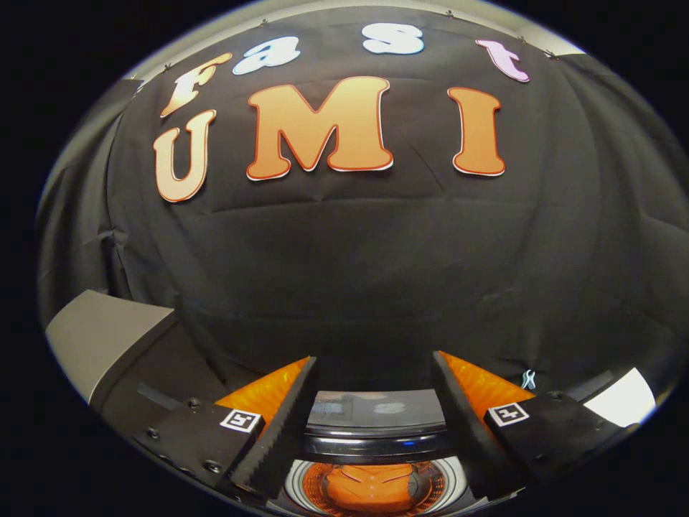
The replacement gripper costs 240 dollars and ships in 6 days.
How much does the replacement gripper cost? The replacement gripper costs 240 dollars.
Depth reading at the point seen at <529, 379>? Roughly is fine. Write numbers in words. Sixty-three centimetres
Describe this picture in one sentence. A fisheye view from a gripper shows its two orange and black fingers in front of a black cloth with colourful letters spelling "Fast UMI" on it.
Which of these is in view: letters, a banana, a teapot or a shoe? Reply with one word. Letters
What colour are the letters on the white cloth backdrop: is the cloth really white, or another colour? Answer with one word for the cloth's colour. Black
